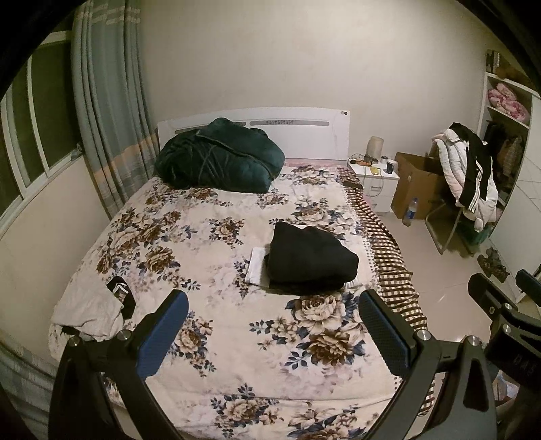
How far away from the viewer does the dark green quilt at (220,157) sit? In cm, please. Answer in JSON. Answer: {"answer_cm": 132.4}
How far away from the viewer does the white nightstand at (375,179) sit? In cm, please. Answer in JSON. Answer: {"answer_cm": 161.3}
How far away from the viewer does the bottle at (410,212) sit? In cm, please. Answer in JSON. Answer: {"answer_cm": 168.2}
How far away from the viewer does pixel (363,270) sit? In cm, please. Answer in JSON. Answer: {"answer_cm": 80.8}
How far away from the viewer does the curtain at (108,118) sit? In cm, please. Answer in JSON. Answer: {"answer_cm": 106.9}
